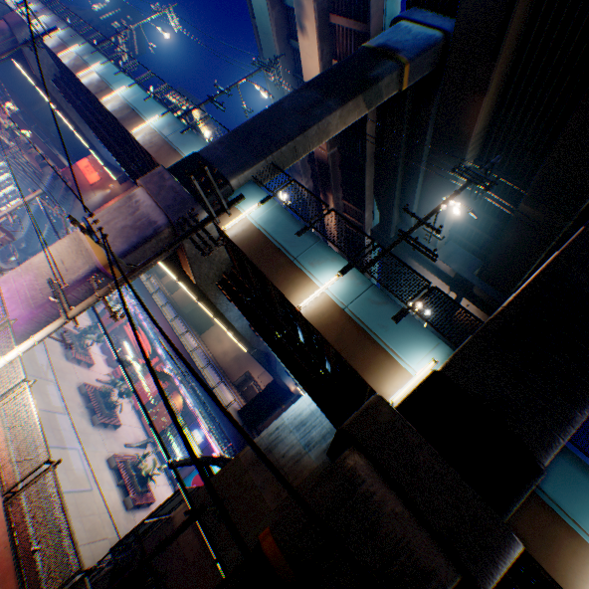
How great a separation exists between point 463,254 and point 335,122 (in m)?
17.1

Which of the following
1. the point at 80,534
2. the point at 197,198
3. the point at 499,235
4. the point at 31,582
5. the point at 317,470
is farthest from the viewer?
the point at 499,235

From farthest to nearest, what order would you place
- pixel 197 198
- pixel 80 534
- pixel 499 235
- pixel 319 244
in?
pixel 499 235 → pixel 80 534 → pixel 197 198 → pixel 319 244

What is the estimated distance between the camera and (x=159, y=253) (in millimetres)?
9225

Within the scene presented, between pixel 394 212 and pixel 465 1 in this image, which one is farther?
pixel 394 212

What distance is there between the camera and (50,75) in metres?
31.4

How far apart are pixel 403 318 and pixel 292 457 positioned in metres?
10.9

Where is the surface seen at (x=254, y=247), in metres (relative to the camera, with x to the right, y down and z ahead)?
(-1.58, -1.86, 12.63)

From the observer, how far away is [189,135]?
17035mm

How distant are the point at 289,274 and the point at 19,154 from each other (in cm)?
4251

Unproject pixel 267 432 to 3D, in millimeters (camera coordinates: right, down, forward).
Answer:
(-1488, 7618, 17661)

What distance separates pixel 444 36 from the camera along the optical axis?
53.1ft

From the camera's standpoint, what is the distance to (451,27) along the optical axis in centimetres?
1613

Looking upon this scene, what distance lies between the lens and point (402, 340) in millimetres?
9725

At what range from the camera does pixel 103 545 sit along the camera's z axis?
18.2m

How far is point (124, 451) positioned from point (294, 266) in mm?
23966

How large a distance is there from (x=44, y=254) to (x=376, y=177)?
2339 centimetres

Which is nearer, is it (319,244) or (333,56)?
(319,244)

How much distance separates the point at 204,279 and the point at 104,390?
1815 cm

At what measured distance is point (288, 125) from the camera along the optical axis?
14.9 metres

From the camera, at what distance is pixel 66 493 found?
1852 cm

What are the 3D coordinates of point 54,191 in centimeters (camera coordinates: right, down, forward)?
(-3029, -1297, 4115)
